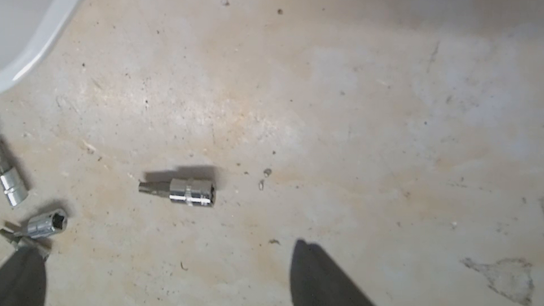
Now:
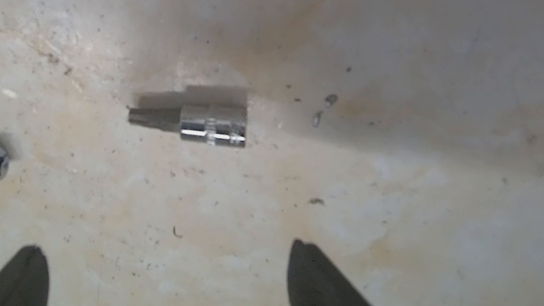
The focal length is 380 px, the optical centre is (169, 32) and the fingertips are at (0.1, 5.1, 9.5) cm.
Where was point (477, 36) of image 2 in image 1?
[350, 129]
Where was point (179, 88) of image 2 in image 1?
[170, 168]
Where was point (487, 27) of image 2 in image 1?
[354, 123]
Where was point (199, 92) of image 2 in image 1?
[184, 170]
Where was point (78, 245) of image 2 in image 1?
[118, 277]
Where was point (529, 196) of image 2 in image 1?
[419, 235]
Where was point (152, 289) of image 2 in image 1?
out of view
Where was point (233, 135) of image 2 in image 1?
[202, 199]
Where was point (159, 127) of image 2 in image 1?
[158, 194]
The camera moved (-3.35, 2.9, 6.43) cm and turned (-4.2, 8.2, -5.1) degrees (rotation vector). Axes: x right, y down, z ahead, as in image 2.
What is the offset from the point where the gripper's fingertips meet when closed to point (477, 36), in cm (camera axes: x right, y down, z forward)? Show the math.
Same point in image 1: (350, 129)
Lens distortion: small
Without the rotation = (350, 129) rotated by (4.2, -8.2, 5.1) degrees = (278, 108)
Parallax in x = 278 - 477 = -199 px
Pixels from centre = 278 - 169 = 109 px
Depth = (focal length · move right - pixels from centre · move ahead) / parallax = (380 · (-3.35) - 109 · 6.43) / (-199) = (-1273 - 700.87) / (-199) = -1973.87 / (-199) = 9.9 cm
Right of the camera = (x - centre x) · depth / focal length = (477 - 169) · 9.9 / 380 = 8.0 cm
Down from the camera = (y - centre y) · depth / focal length = (36 - 32) · 9.9 / 380 = 0.1 cm
Offset = (right, down, depth) - fingertips = (8.0, 0.1, 9.9) - (0.1, 5.1, 9.5) = (7.9, -5.0, 0.4) cm
Would closing now pinch that exact spot? no
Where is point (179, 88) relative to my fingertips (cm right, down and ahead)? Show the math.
Same point in image 1: (170, 168)
Lens distortion: small
Without the rotation = (170, 168) rotated by (4.2, -8.2, 5.1) degrees = (105, 136)
Parallax in x = 105 - 179 = -74 px
Pixels from centre = 105 - 169 = -64 px
Depth = (focal length · move right - pixels from centre · move ahead) / parallax = (380 · (-3.35) - (-64) · 6.43) / (-74) = (-1273 - (-411.52)) / (-74) = -861.48 / (-74) = 11.6 cm
Right of the camera = (x - centre x) · depth / focal length = (179 - 169) · 11.6 / 380 = 0.3 cm
Down from the camera = (y - centre y) · depth / focal length = (88 - 32) · 11.6 / 380 = 1.7 cm
Offset = (right, down, depth) - fingertips = (0.3, 1.7, 11.6) - (0.1, 5.1, 9.5) = (0.2, -3.4, 2.1) cm
Would closing now pinch that exact spot? no
